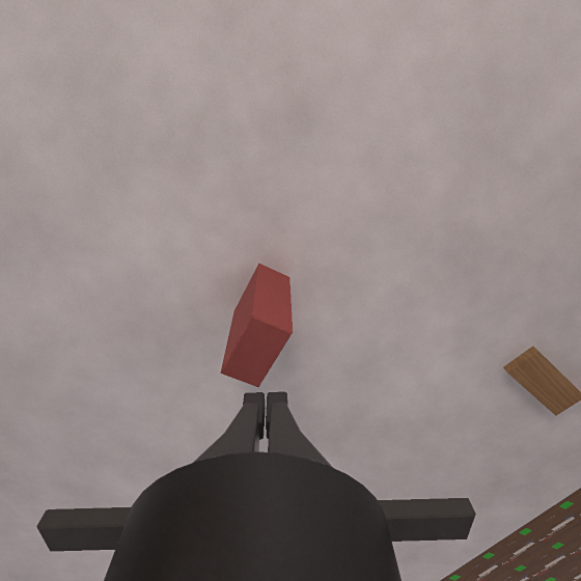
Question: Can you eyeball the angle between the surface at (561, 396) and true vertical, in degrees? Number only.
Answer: 90

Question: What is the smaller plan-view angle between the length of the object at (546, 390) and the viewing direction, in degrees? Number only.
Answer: 46

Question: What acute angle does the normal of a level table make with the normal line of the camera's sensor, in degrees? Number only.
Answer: 27

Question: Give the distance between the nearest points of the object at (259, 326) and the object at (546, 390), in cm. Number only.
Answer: 19.7

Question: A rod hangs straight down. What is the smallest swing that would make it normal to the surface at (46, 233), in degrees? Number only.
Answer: 0

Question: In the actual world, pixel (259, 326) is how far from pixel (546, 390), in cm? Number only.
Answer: 26.6

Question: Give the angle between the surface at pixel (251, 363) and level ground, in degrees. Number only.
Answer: 0

